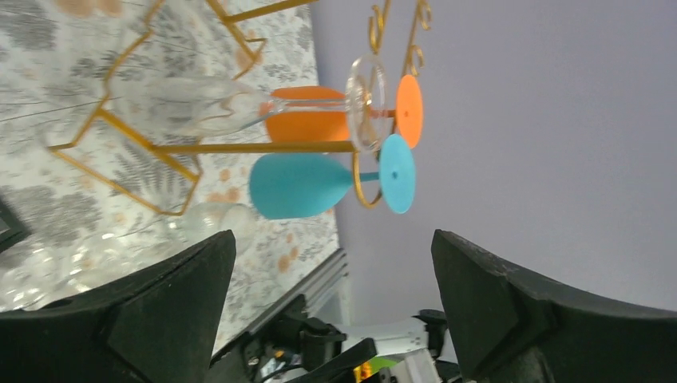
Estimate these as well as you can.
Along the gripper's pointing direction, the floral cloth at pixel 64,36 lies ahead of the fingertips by 291 mm.
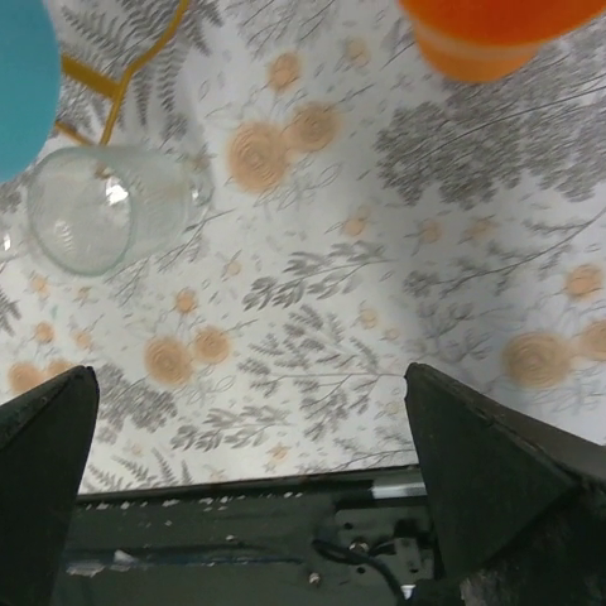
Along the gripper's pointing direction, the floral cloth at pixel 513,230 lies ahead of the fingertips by 163 mm.
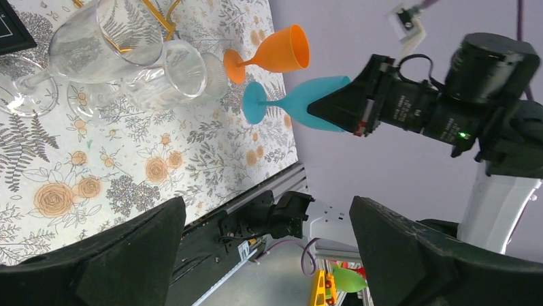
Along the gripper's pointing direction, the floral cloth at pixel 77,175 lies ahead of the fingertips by 146 mm.
